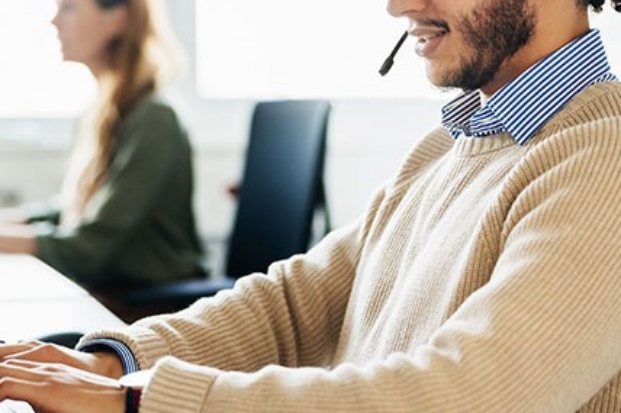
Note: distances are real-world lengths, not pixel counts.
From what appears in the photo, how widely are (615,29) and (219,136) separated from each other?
1651 millimetres

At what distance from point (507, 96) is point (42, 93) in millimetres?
2775

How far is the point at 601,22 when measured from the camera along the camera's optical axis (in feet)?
8.71

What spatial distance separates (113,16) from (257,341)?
6.04 feet

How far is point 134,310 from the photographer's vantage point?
2.62m

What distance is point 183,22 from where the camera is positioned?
3978mm

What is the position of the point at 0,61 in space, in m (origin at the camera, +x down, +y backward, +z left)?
(-0.44, -3.82, 0.94)

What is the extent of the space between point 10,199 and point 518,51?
2.67 metres

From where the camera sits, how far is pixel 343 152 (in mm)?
3856

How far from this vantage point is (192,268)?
118 inches

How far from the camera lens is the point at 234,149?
12.6 feet

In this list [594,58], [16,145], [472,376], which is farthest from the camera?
[16,145]

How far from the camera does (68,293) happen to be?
6.50 feet

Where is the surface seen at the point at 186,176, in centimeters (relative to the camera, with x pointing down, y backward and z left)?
(-7, -297, 29)

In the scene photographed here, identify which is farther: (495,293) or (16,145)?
(16,145)

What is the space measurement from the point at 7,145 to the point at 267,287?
242cm

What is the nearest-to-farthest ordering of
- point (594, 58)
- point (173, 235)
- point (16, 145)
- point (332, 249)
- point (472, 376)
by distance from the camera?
1. point (472, 376)
2. point (594, 58)
3. point (332, 249)
4. point (173, 235)
5. point (16, 145)

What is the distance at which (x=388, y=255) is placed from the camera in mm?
1379

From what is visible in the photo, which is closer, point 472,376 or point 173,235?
point 472,376

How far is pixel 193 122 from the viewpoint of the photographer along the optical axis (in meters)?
3.98

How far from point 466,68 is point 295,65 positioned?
270cm

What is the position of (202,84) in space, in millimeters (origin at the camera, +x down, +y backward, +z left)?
(-383, -4012, 338)
